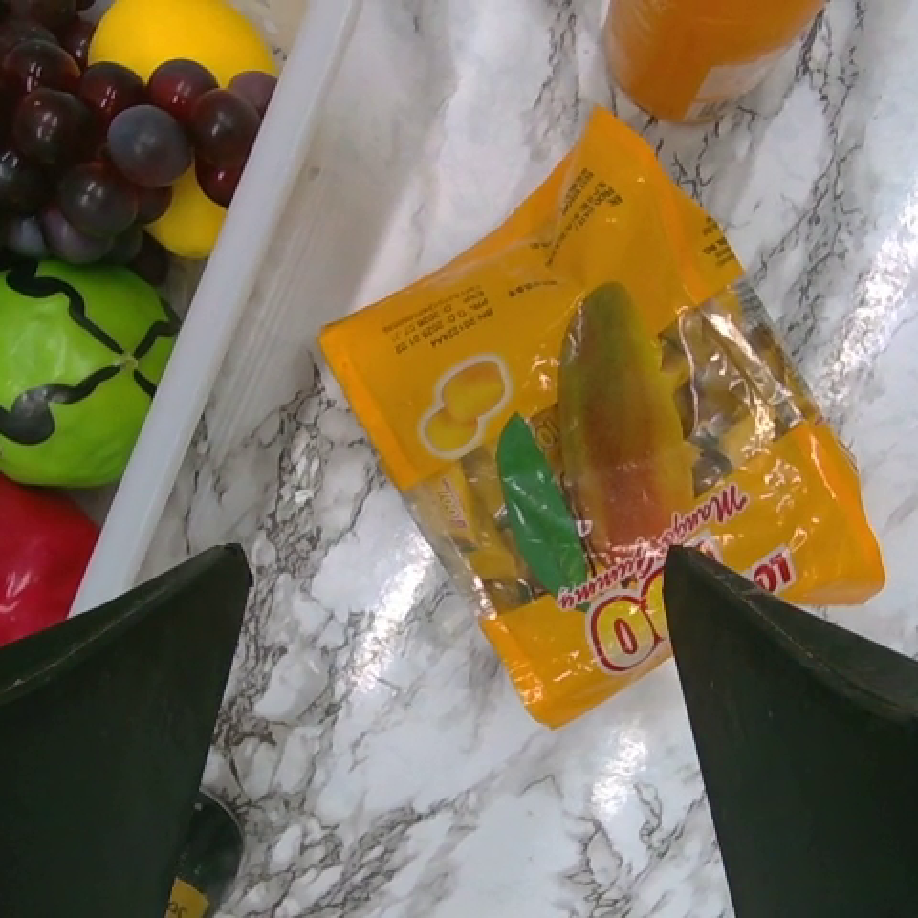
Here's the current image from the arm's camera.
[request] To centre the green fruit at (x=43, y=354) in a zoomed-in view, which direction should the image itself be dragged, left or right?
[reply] right
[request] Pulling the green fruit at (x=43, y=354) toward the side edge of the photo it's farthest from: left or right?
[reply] right
